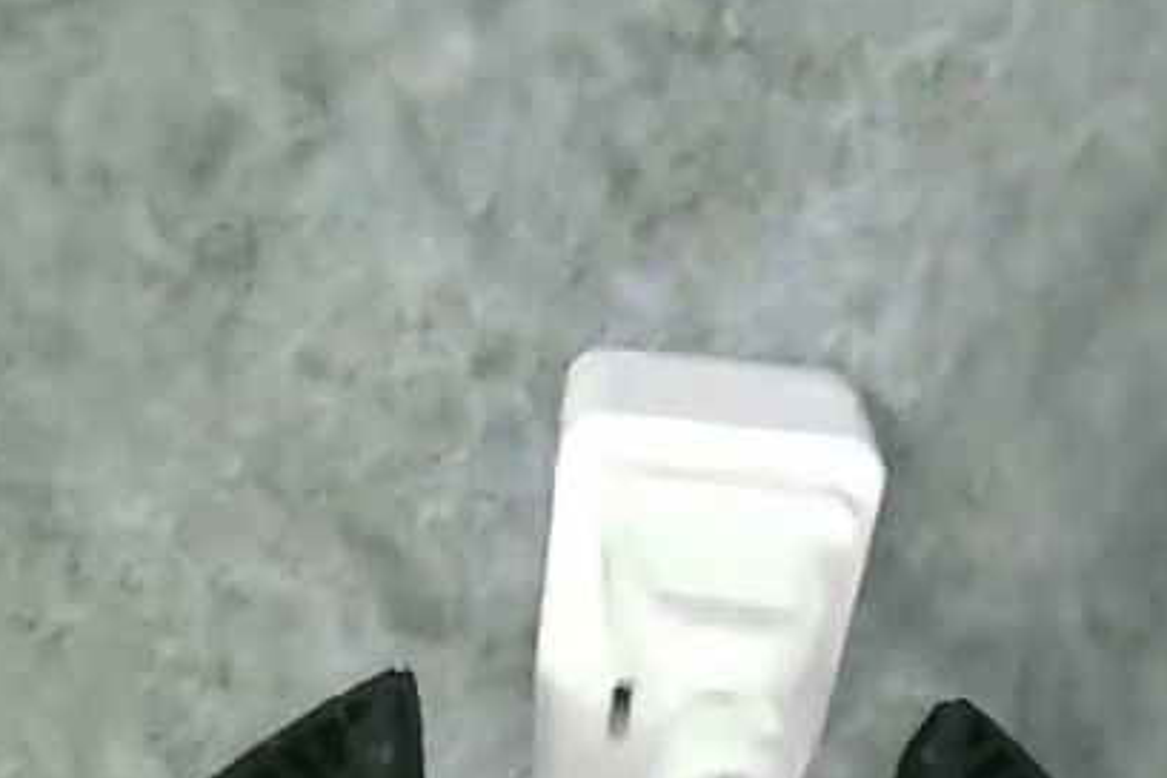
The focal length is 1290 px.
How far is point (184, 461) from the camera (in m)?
0.14
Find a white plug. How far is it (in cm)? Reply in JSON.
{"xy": [716, 481], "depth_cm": 11.5}
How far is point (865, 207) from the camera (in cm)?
12.4
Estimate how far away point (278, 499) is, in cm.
14.3
